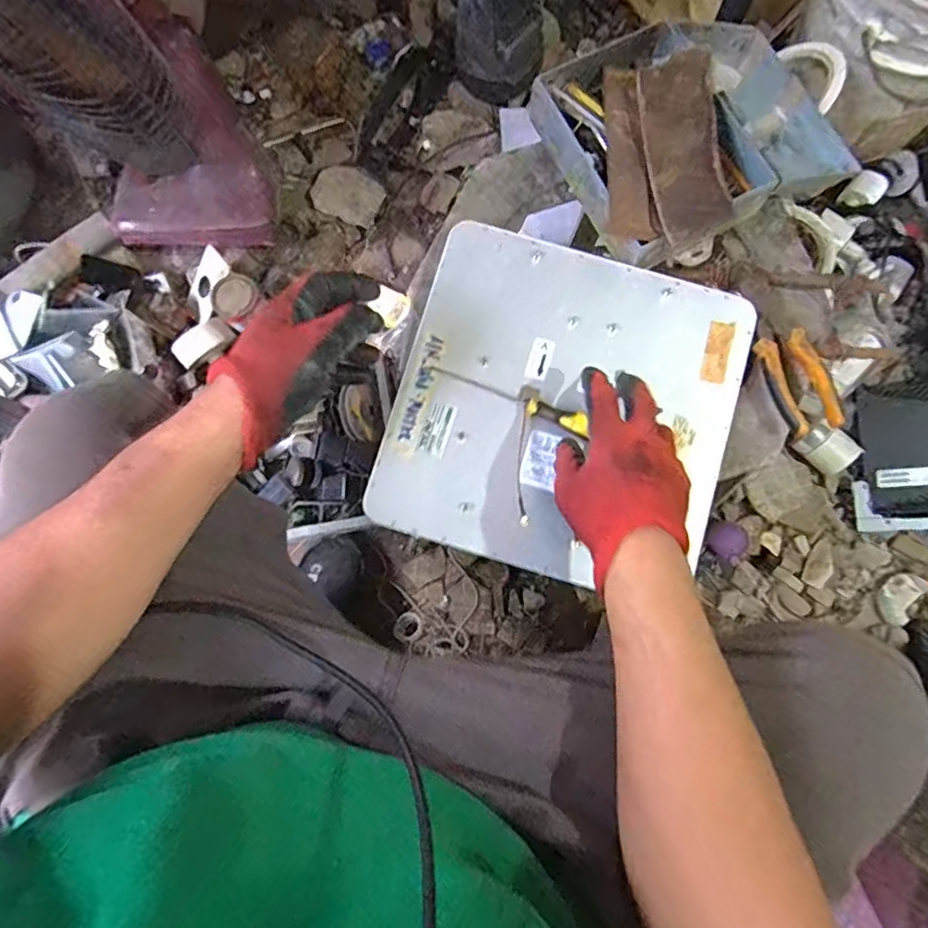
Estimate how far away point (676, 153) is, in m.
0.534
